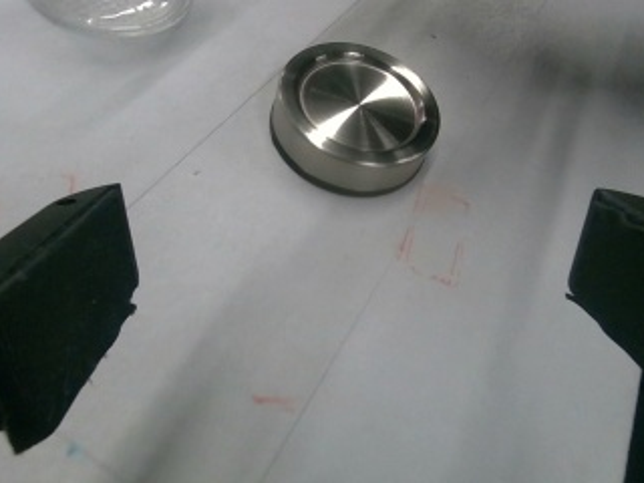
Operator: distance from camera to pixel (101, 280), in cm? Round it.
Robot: 7 centimeters or so.
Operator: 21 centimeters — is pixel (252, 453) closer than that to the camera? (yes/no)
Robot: yes
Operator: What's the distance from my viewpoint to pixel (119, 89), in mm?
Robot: About 186 millimeters from the camera.
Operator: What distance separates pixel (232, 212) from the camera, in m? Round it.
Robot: About 0.17 meters.
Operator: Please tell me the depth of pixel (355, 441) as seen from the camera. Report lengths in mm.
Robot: Close to 139 millimeters.
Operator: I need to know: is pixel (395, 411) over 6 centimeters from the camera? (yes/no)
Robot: yes
